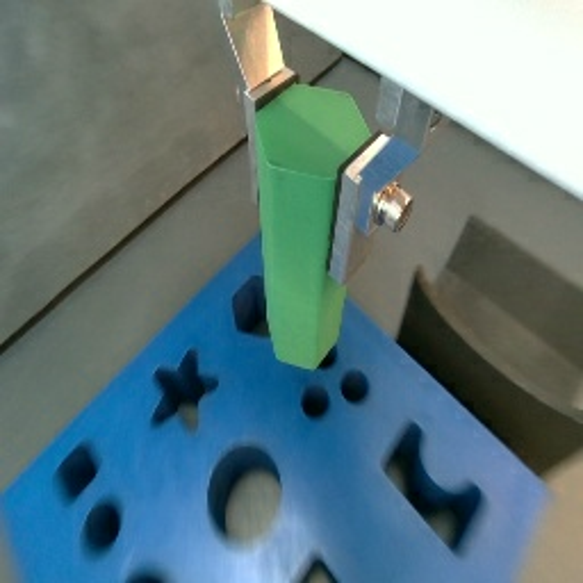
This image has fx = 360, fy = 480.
**Which one is closer to the lens, the spot at [28, 376] or the blue block located at [331, 458], in this image?**
the blue block located at [331, 458]

**Camera distance of the spot at [345, 379]? Round it.**
around 10 in

**Given the spot at [490, 162] and the spot at [69, 456], return the one farther from the camera.**
the spot at [490, 162]

**Quick check: how far is the spot at [231, 301] from the blue block located at [331, 458]? Round it.**
around 4 in

**How far is the spot at [83, 522] from where the picture was taken? Round it.**
around 8 in

**Check if the spot at [253, 105] is closer to camera than the spot at [231, 301].**
yes

